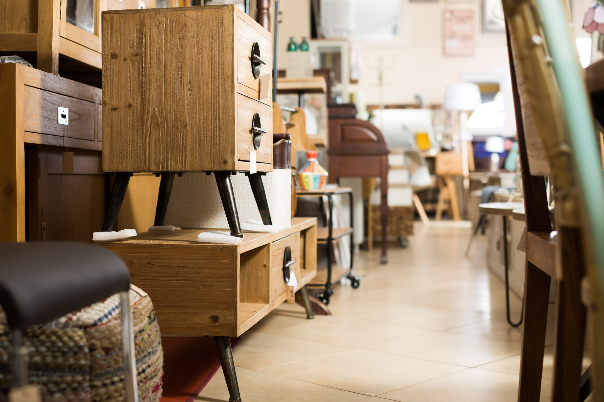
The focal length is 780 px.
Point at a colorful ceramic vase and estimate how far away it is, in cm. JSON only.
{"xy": [312, 173], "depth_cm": 357.0}
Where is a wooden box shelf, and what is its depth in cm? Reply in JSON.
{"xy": [217, 275], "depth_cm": 233.6}
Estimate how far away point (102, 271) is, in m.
1.813
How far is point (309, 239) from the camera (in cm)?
320.7
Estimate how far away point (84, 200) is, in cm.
288.4
